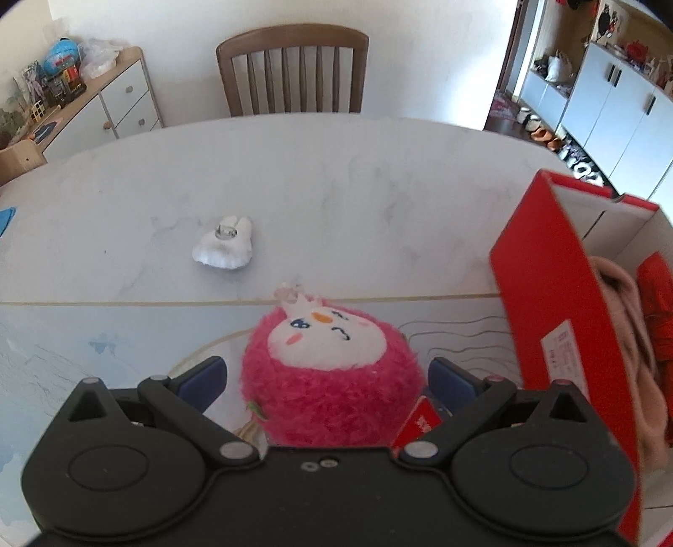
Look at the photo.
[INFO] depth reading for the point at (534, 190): 7.3 inches
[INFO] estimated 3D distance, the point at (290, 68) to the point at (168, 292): 34.8 inches
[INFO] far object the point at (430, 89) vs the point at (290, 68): the point at (430, 89)
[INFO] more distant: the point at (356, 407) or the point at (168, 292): the point at (168, 292)
